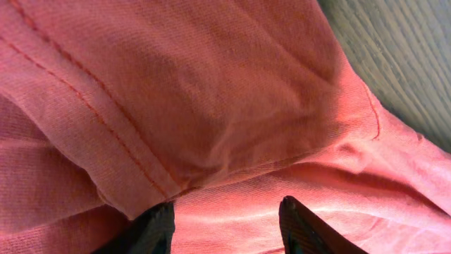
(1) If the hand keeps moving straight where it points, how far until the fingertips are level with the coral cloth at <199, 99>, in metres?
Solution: 0.019
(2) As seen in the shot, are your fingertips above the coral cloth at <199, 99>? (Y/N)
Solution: N
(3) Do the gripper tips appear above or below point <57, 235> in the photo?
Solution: above
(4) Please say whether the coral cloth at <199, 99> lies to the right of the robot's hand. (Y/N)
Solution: N
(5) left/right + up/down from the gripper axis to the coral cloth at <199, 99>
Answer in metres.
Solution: 0.010 left / 0.041 up
